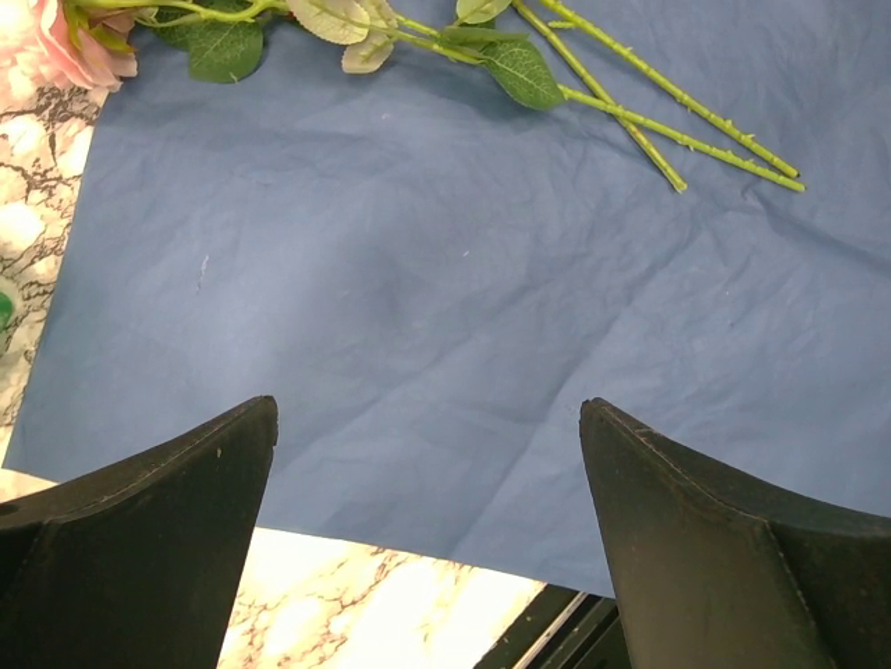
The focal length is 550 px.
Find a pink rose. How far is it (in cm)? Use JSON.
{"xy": [45, 59], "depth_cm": 22.5}
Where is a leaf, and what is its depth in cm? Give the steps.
Pixel: (515, 63)
Opposite edges: (499, 42), (548, 108)
Size in the image = √((548 - 499)² + (108 - 42)²) = 82 px
Real size ≈ 4.1 cm
Distance = focal length × real size / size in the image = 550 × 4.1 / 82 = 27.5 cm
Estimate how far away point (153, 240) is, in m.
0.28
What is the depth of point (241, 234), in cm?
28.8
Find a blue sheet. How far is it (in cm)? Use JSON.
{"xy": [435, 264], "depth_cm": 30.9}
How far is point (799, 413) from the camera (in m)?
0.37
